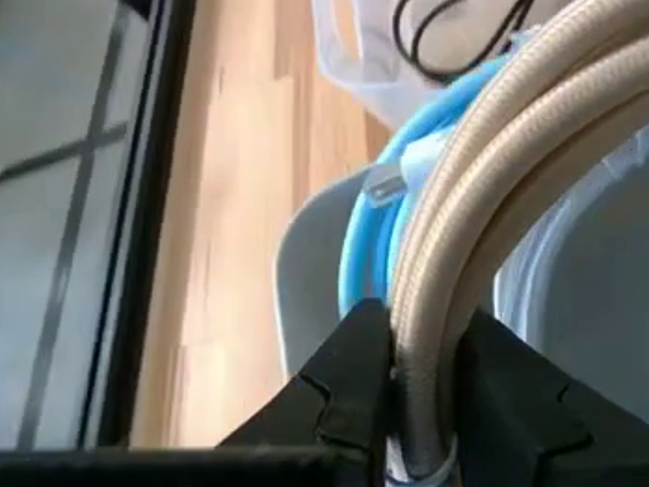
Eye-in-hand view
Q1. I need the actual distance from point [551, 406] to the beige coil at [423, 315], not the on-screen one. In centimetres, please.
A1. From point [551, 406] to the beige coil at [423, 315] it is 2.5 centimeters.

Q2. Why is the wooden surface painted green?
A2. It isn't green; the wooden surface is a light brown wood tone.

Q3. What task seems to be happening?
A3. Picking up or sorting coiled cables

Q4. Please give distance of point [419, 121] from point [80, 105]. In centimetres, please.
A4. The estimated distance from point [80, 105] to point [419, 121] is 229.6 centimeters.

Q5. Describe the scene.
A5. Black gripper jaws hold a looped beige braided cable above a light wood surface. Behind it are a blue cable, a grey container and clear plastic containers, one with a thin black cord. On the left is a black-framed panel with a greyish, shiny surface crossed by dark lines.

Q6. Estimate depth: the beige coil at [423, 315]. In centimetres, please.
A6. Looking through the camera, the beige coil at [423, 315] is about 8.8 centimeters away.

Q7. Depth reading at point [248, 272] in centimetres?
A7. Point [248, 272] lies at roughly 29.8 centimeters from the camera.

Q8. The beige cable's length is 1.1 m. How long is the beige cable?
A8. 1.1 m

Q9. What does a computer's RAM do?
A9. It temporarily holds the data and programs the computer is currently using.

